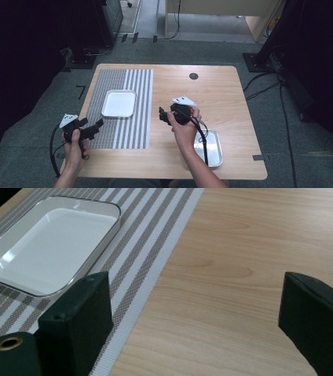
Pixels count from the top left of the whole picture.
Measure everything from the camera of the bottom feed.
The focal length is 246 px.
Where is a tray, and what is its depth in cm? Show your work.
Pixel: (50, 242)
Edge pixels: (8, 286), (102, 202)
Span in pixels = sqrt((102 - 8)^2 + (286 - 202)^2) = 126 px
Actual span ≈ 15.7 cm
Depth = focal length * actual span / span in pixels = 246 * 15.7 / 126 = 30.7 cm
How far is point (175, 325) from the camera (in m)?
0.223
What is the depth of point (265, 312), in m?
0.215
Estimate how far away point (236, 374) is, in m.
0.189
